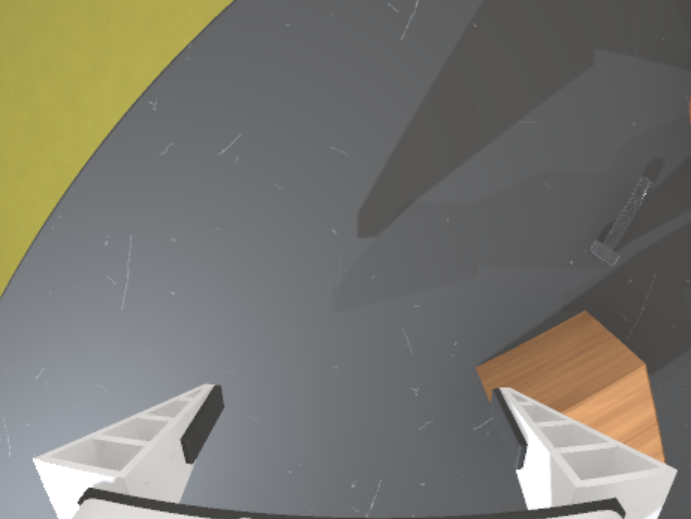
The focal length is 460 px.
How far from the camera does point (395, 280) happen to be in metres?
0.169

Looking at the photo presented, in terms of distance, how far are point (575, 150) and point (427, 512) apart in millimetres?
177

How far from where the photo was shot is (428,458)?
0.188 meters

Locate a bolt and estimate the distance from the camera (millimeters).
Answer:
(621, 223), 150 millimeters

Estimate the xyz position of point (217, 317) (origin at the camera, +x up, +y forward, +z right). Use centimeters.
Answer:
(-2.3, 17.7, -5.1)

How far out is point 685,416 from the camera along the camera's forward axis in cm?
17.7

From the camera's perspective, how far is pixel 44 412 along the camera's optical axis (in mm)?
198

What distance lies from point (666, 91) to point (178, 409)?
208mm

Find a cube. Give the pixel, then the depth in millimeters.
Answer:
(584, 382), 129 millimeters

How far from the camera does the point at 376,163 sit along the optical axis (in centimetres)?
15.8

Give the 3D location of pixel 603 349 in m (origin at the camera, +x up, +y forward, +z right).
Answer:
(-0.030, 0.138, 0.089)

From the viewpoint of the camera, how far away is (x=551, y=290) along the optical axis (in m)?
0.166

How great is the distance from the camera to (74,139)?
100.5 centimetres

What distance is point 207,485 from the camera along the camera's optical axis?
20.1 cm

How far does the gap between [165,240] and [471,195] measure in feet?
0.386
